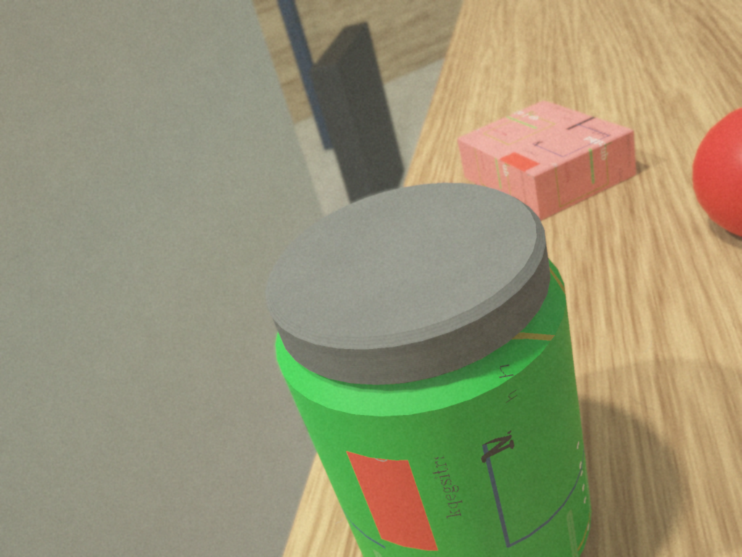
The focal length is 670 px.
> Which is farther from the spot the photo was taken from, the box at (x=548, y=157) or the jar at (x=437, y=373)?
The farther one is the box.
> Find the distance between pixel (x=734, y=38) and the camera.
The depth is 54 cm.
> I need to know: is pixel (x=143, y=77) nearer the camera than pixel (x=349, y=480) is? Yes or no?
no
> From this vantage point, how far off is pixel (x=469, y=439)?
It's roughly 16 cm from the lens.
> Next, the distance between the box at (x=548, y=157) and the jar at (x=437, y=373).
About 27 cm apart.
